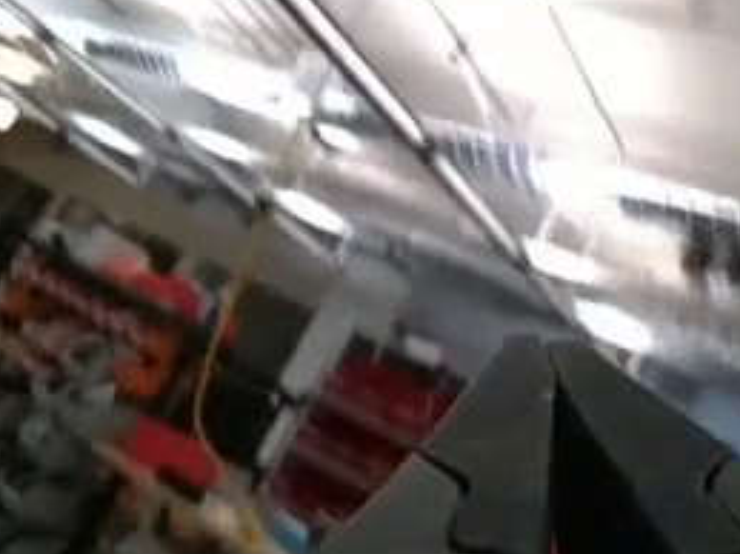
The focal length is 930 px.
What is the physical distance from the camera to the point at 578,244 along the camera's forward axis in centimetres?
452.9

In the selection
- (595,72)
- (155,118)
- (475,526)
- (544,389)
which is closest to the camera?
(475,526)

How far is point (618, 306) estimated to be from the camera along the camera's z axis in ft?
16.267

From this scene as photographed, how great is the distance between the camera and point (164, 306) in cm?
332.0

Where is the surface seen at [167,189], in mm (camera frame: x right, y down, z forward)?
(-1178, -520, 5584)

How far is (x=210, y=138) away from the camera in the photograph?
5.064m

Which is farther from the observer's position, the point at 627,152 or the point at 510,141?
the point at 510,141

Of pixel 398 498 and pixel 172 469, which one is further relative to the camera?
pixel 172 469

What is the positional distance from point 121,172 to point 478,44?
9.823ft

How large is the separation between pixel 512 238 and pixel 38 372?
2421mm

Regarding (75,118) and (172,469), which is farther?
(75,118)

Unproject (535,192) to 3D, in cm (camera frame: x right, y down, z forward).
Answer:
(76.6, -38.8, 418.8)

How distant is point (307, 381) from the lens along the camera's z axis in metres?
5.313

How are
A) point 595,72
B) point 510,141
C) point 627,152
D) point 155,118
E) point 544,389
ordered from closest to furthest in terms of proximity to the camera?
point 544,389, point 595,72, point 627,152, point 510,141, point 155,118

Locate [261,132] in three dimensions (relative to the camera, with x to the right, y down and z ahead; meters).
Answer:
(-0.555, -0.759, 4.894)

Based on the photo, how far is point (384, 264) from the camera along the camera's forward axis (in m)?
5.675

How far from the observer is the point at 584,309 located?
5.263m

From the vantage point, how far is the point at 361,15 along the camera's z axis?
3.283 metres

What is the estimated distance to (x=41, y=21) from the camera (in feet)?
14.613

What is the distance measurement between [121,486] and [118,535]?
194mm

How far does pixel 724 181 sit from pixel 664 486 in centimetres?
347.7

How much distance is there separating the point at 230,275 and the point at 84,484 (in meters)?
2.436

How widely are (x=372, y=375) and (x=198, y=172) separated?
1.582 m
